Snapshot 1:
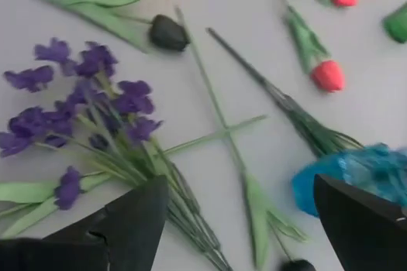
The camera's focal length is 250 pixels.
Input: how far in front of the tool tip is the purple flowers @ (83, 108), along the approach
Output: 11.3 cm
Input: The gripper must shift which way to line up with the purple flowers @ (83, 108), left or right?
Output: left
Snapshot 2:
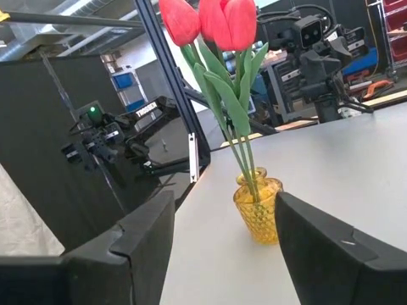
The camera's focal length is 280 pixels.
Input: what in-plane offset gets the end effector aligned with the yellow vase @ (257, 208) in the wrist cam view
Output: 6.4 cm to the right, 13.8 cm down
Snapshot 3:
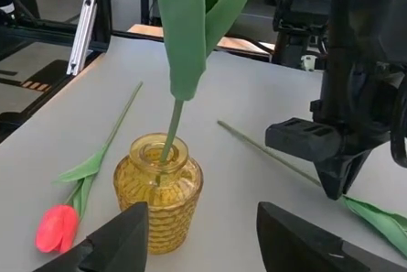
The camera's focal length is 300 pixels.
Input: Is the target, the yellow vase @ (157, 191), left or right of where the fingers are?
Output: left
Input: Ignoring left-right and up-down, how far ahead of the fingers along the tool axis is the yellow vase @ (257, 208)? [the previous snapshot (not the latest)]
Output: 21.7 cm
